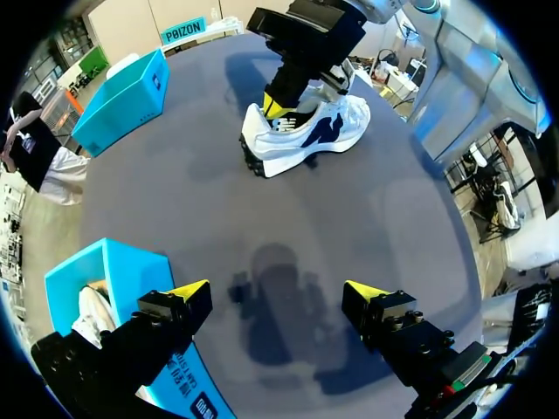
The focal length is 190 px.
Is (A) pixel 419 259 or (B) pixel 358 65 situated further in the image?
(B) pixel 358 65

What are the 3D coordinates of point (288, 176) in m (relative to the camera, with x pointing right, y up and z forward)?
(0.019, 0.065, 0.319)

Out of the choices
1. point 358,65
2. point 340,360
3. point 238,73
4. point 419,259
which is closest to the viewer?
point 340,360

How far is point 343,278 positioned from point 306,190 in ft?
0.518

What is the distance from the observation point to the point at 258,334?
234mm

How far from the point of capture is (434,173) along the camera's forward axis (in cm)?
33.0

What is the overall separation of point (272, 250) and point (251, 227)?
50 millimetres

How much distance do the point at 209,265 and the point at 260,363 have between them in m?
0.179

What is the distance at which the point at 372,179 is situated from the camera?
319 mm

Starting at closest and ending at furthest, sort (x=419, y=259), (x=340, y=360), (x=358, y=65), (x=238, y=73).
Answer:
(x=340, y=360)
(x=419, y=259)
(x=238, y=73)
(x=358, y=65)

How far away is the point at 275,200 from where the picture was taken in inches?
11.99

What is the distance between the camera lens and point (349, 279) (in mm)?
261

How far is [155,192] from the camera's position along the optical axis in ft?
1.025

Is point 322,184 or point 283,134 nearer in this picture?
point 283,134

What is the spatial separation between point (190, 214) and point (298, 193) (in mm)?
190

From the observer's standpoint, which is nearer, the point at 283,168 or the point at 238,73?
the point at 283,168

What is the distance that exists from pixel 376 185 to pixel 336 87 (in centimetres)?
21.7

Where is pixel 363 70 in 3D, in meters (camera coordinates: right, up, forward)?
(0.922, 1.545, 1.373)

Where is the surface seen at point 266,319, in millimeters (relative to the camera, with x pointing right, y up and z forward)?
(-17, -158, 242)

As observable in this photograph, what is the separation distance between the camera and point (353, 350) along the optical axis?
0.721ft

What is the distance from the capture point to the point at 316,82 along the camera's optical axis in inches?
16.91

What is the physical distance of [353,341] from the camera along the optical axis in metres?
0.225

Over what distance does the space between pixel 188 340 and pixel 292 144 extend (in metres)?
0.267
